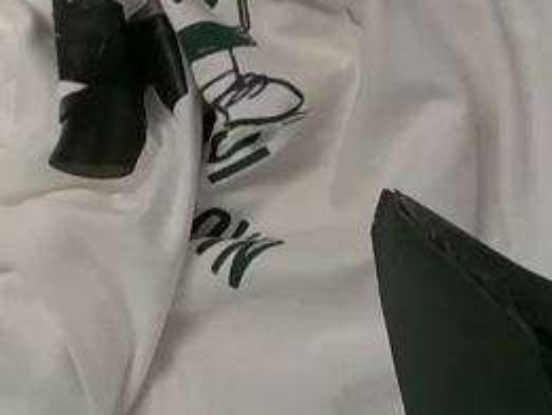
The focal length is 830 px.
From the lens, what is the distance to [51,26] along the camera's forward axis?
0.330 m

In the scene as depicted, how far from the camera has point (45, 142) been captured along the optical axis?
1.065 ft

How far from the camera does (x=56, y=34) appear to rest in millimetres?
318

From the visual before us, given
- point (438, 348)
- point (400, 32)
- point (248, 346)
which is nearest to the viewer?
point (438, 348)

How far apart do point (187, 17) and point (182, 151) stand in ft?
0.170

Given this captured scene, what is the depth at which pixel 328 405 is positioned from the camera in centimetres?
32.0

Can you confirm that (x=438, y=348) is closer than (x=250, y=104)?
Yes

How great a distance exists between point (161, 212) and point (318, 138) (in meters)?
0.068

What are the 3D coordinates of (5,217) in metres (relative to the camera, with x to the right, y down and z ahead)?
(-0.110, 0.004, 0.329)

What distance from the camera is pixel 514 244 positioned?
0.963 ft

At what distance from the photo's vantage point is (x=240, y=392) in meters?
0.337

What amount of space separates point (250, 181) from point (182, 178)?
3.1 centimetres

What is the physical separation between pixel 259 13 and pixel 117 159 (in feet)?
0.259

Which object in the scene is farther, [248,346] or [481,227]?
[248,346]

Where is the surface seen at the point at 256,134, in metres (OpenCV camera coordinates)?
(-0.008, -0.028, 0.317)

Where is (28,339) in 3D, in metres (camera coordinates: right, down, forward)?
(-0.099, 0.052, 0.328)

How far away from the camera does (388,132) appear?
293 millimetres

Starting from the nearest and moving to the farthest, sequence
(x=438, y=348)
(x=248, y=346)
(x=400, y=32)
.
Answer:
(x=438, y=348)
(x=400, y=32)
(x=248, y=346)

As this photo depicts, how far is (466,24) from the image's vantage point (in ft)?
0.997

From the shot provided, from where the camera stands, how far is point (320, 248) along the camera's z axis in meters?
0.325

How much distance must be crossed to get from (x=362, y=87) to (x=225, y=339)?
0.118 m

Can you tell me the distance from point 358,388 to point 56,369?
12.0 centimetres
